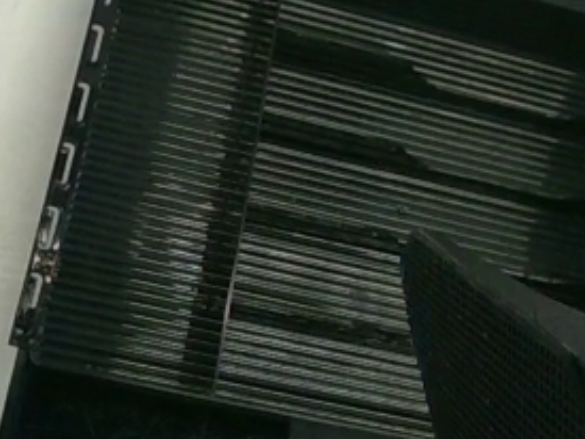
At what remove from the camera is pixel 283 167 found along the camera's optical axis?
394 millimetres

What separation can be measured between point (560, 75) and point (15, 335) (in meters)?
0.304

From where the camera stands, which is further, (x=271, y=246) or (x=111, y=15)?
(x=271, y=246)

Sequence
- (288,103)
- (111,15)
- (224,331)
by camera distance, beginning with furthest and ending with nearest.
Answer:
(288,103), (224,331), (111,15)

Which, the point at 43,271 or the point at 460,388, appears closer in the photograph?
the point at 460,388

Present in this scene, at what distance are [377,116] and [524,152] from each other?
7.8cm

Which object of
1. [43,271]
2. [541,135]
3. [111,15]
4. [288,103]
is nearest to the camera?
[43,271]

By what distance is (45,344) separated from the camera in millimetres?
341

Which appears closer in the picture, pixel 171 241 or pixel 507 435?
pixel 507 435

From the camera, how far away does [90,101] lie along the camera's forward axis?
1.079 ft

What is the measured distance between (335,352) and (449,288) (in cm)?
25.9

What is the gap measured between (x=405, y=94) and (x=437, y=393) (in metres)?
0.297

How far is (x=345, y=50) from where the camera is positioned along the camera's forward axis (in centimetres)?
41.1

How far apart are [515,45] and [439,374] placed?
0.336m

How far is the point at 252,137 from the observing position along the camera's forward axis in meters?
0.390

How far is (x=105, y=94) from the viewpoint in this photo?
0.371 meters

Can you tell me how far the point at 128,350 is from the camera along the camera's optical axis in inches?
13.88

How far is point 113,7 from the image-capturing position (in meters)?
0.339

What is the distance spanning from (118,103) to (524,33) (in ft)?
0.685

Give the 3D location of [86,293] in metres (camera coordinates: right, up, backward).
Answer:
(-0.089, -0.031, -0.351)

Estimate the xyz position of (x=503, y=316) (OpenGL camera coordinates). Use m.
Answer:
(0.026, -0.012, -0.108)

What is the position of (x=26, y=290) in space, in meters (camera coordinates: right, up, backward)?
(-0.100, -0.027, -0.306)

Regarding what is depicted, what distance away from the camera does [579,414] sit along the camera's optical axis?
0.294ft
